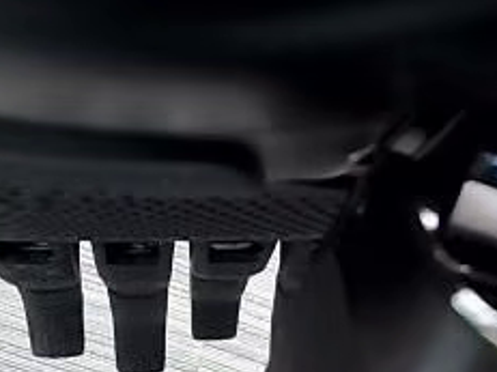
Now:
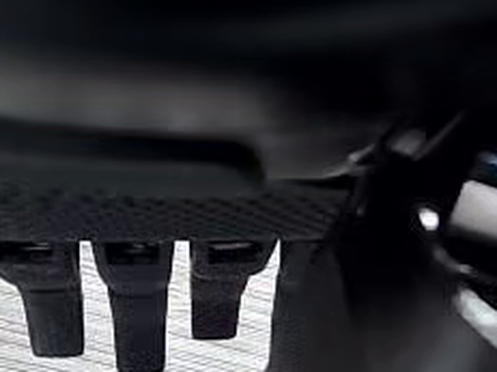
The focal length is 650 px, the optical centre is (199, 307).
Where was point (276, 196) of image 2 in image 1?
on the gripper
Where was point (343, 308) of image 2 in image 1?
on the gripper
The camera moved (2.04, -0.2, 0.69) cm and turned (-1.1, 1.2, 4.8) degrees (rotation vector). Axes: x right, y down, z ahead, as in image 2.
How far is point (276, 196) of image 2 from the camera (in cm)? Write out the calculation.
Same point in image 1: it moves with the camera, so can't triangulate
Depth by eye ≈ 7.8 cm
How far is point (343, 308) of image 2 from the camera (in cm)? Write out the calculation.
Same point in image 1: it moves with the camera, so can't triangulate
Depth by eye ≈ 6.6 cm
